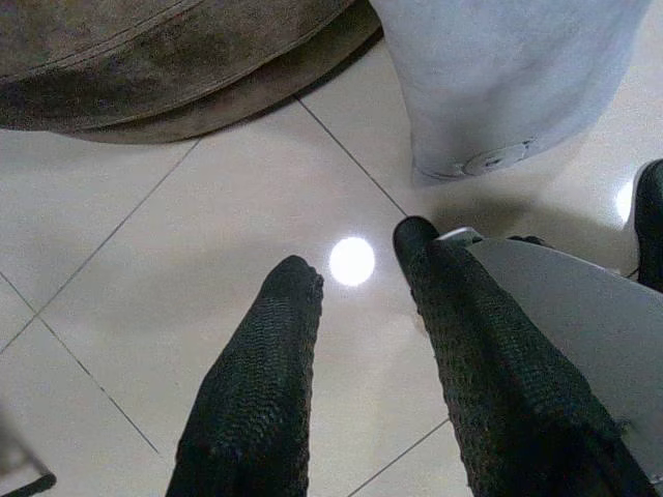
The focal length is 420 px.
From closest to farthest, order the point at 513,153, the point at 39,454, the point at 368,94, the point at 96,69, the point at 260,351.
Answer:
the point at 260,351 → the point at 96,69 → the point at 513,153 → the point at 368,94 → the point at 39,454

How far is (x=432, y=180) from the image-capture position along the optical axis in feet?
1.926

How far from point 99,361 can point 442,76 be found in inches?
27.04

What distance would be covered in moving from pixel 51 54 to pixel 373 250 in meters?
0.442

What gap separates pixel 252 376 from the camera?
2.44 inches

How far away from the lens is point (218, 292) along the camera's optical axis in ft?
2.160

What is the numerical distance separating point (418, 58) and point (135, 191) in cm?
50.0

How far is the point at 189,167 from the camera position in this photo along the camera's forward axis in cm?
64.0

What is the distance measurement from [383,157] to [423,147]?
0.105 meters

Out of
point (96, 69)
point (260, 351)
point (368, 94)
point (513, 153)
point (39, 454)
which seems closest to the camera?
point (260, 351)

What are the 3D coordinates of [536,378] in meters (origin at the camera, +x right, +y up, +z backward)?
(0.030, -0.019, -0.059)

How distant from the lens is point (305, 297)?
8.1cm

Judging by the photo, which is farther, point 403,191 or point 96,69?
point 403,191

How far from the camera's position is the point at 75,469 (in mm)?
725

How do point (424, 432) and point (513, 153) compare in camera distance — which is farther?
point (424, 432)

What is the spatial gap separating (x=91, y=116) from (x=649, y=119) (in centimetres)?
66.8

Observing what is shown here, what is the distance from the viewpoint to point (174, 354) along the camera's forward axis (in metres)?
0.680

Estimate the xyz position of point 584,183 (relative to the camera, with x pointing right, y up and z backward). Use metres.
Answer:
(0.357, 0.090, -0.580)

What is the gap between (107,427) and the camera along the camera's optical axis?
2.327 ft

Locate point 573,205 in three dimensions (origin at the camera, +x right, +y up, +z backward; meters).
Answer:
(0.344, 0.060, -0.586)

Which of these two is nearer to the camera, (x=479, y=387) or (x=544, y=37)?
(x=479, y=387)

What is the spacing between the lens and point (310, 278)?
0.287ft

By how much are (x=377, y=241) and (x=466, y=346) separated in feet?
1.808
